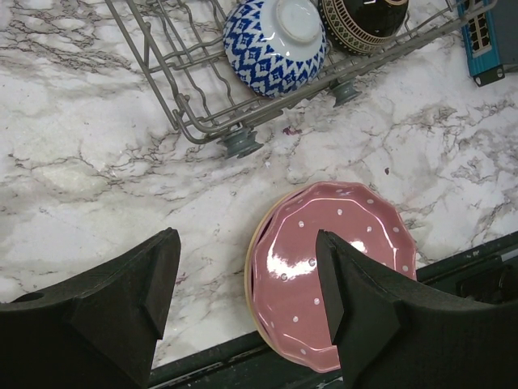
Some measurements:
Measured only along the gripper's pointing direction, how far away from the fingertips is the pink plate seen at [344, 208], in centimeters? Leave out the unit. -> 13.6
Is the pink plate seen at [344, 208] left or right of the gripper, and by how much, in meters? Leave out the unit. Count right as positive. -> 0.098
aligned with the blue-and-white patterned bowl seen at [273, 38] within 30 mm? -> yep
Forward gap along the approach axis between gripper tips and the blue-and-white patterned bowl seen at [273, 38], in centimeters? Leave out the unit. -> 22.6
